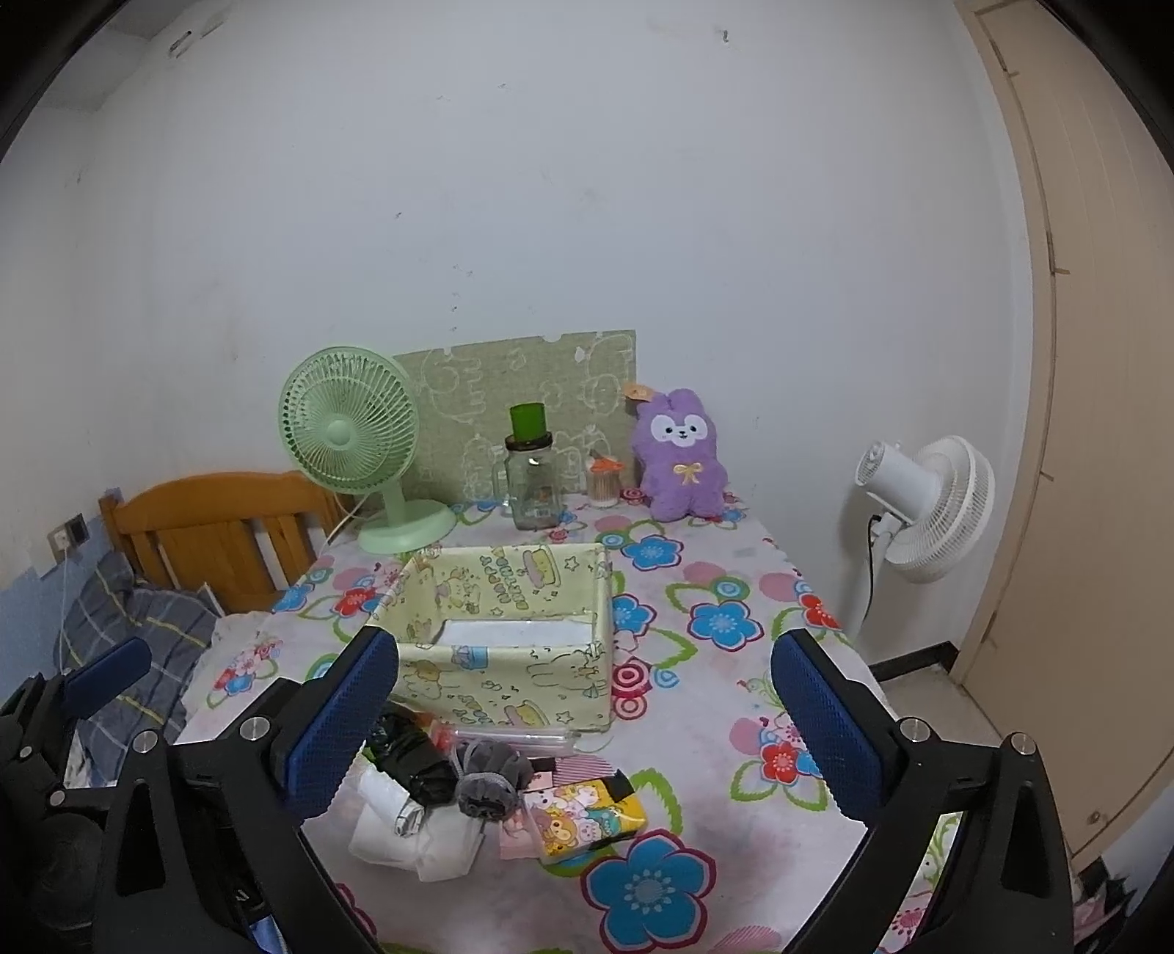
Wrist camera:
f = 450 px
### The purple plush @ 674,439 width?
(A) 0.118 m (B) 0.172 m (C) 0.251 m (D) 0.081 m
A

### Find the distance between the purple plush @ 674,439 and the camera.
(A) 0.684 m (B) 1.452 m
A

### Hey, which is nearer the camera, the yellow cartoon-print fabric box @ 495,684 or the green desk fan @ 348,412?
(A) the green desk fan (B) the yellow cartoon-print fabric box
B

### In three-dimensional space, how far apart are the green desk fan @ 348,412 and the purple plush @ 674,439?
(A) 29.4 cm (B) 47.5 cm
B

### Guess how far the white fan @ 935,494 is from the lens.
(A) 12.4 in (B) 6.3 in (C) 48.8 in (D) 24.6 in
D

